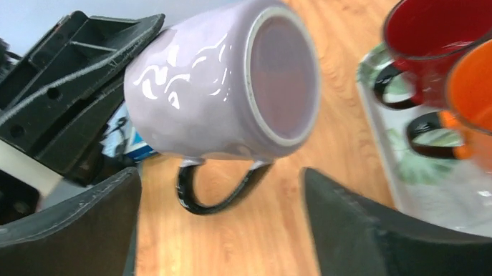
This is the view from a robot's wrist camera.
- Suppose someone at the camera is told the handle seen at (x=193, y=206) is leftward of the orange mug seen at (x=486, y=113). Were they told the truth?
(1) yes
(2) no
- 1
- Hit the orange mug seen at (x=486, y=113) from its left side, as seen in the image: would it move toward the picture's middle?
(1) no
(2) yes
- 1
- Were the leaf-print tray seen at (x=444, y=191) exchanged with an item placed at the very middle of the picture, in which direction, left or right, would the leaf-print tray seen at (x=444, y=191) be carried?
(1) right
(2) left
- 2
